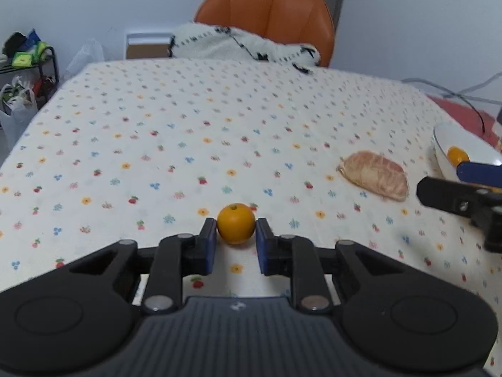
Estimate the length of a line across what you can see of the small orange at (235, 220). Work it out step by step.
Physical size: about 2.5 cm
Opposite edges: (234, 203), (238, 245)
Size in pixels = sqrt((238 - 234)^2 + (245 - 203)^2) = 42 px
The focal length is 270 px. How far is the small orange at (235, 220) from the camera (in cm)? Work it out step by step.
Distance from the camera = focal length * physical size / size in pixels = 270 * 2.5 / 42 = 16.1 cm
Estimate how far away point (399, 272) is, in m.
0.071
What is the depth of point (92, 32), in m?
1.351
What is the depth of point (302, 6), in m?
0.792
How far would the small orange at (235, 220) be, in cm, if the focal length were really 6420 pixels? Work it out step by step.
Distance from the camera = focal length * physical size / size in pixels = 6420 * 2.5 / 42 = 382.1 cm
